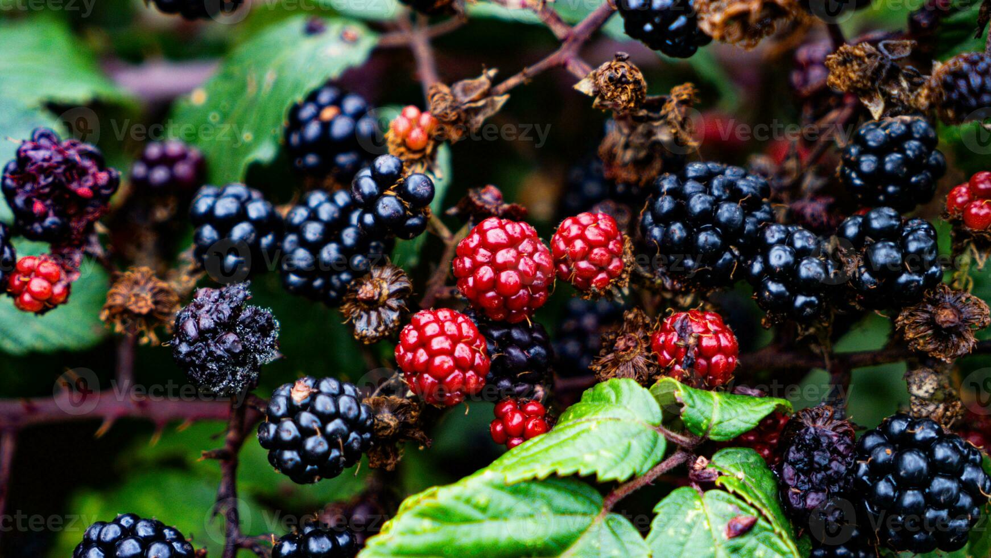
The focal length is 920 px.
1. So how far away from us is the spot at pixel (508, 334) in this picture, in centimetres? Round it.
14 centimeters
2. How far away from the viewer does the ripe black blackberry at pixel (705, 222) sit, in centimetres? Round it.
14 centimeters
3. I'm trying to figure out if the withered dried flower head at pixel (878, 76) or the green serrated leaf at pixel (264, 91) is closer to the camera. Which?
the withered dried flower head
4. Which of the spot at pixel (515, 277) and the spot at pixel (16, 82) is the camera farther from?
the spot at pixel (16, 82)
